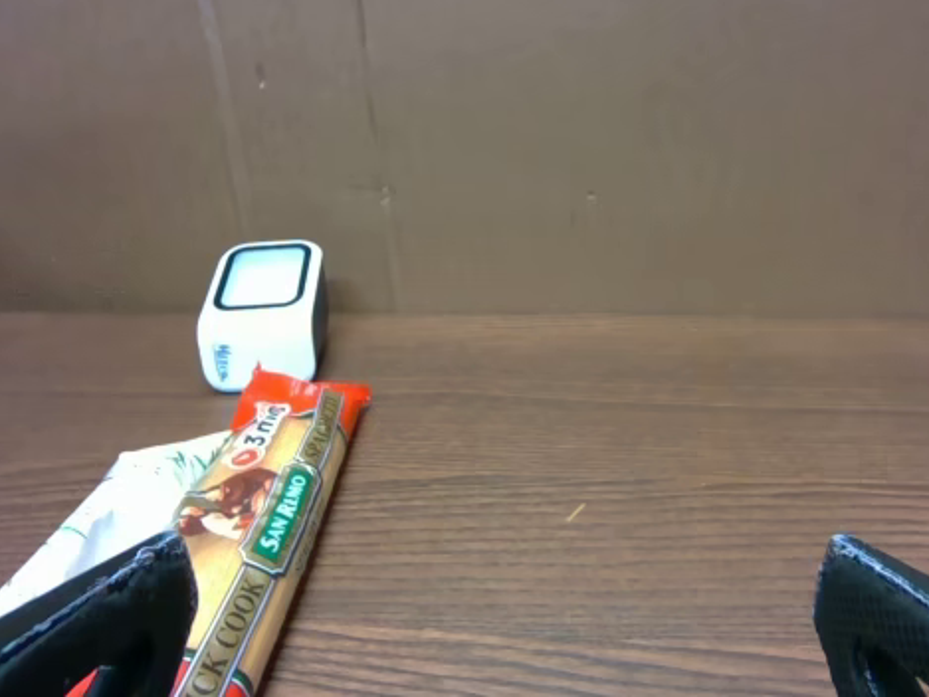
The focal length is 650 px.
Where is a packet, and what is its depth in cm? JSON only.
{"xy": [254, 507], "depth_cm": 33.3}
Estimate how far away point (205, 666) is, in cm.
25.1
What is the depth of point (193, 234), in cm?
65.3
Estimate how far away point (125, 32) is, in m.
0.570
